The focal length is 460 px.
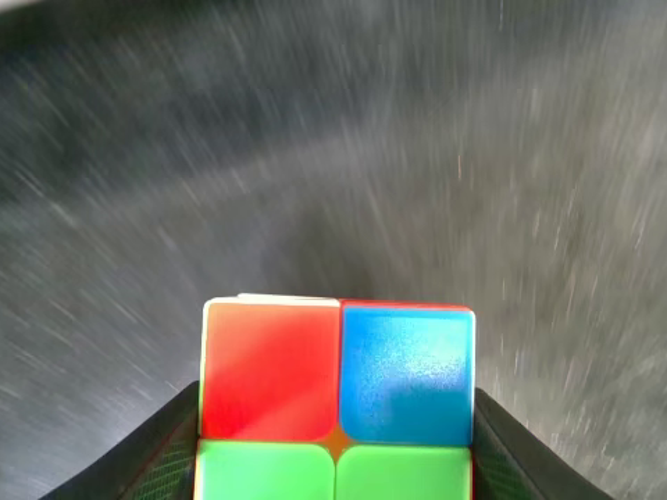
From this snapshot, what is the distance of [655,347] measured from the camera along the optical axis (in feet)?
0.566

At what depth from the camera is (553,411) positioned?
167mm

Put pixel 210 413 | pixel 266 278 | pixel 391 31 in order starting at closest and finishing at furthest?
1. pixel 210 413
2. pixel 266 278
3. pixel 391 31

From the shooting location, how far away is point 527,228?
0.183 m

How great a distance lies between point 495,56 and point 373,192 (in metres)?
0.085

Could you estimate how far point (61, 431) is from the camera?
165 millimetres

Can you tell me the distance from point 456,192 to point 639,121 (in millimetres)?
88

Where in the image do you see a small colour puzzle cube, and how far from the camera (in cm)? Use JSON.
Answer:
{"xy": [338, 396], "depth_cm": 8.3}

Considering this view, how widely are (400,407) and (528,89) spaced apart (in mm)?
168

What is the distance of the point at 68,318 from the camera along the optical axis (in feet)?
0.569

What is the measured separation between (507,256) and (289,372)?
4.92 inches

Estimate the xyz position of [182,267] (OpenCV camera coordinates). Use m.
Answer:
(-0.059, 0.007, 0.178)

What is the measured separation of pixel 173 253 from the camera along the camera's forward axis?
0.179 metres

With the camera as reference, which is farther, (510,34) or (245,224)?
(510,34)

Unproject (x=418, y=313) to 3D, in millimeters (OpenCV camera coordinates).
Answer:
(16, 12, 86)

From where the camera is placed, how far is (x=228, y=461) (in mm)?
81

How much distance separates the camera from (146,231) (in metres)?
0.181

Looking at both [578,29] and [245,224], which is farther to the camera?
[578,29]
